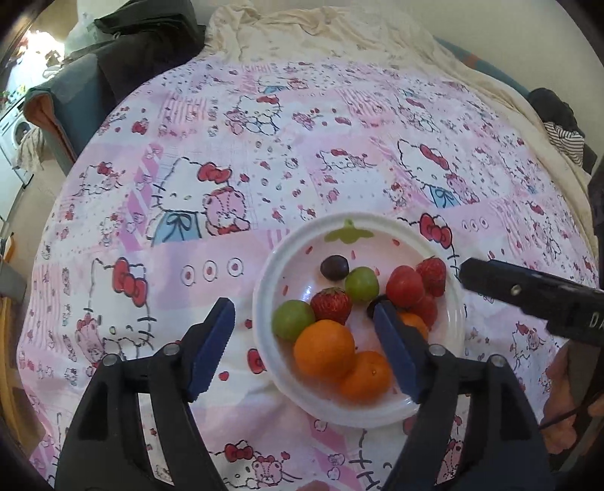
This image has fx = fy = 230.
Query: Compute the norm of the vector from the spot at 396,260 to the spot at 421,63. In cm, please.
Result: I get 106.2 centimeters.
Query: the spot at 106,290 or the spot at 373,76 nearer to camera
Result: The spot at 106,290 is in front.
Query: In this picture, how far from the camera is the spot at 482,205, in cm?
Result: I'd say 26.8 centimeters.
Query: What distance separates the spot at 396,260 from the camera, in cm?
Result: Its depth is about 22.9 centimeters.
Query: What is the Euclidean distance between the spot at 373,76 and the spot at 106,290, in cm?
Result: My estimate is 72.2 centimeters.
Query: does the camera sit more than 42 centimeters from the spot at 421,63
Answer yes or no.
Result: yes
